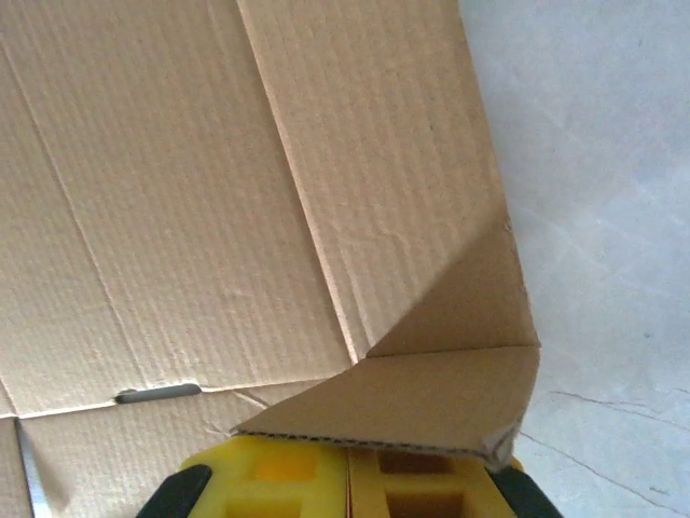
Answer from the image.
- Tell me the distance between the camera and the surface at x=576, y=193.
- approx. 3.9 inches
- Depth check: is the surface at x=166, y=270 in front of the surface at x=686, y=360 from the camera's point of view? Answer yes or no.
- no
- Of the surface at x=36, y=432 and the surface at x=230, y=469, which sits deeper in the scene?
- the surface at x=36, y=432
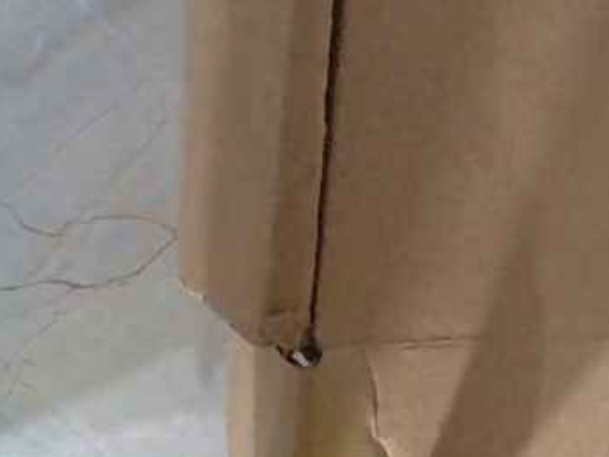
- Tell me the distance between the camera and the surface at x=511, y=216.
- approx. 3.4 inches
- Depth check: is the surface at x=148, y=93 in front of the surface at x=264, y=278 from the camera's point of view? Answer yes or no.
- no
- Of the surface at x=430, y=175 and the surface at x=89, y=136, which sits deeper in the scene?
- the surface at x=89, y=136
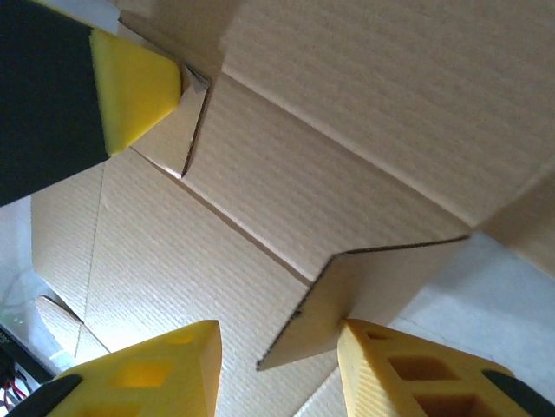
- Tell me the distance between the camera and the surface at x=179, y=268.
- approx. 6.5 inches
